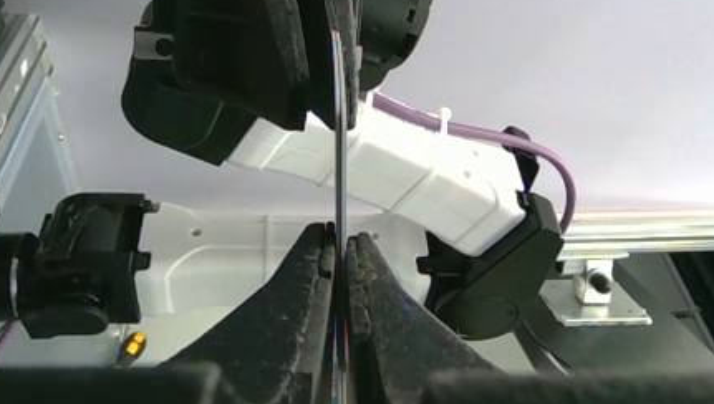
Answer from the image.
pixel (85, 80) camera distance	28.5 inches
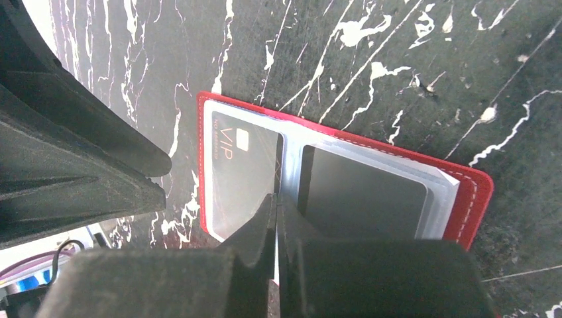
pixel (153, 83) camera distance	9.2 inches
